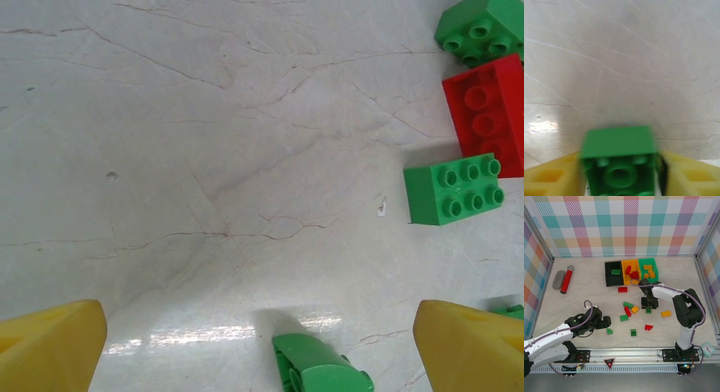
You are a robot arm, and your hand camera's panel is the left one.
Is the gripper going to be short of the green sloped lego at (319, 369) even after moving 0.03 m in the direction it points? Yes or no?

no

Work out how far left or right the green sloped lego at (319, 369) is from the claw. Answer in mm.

right by 24 mm

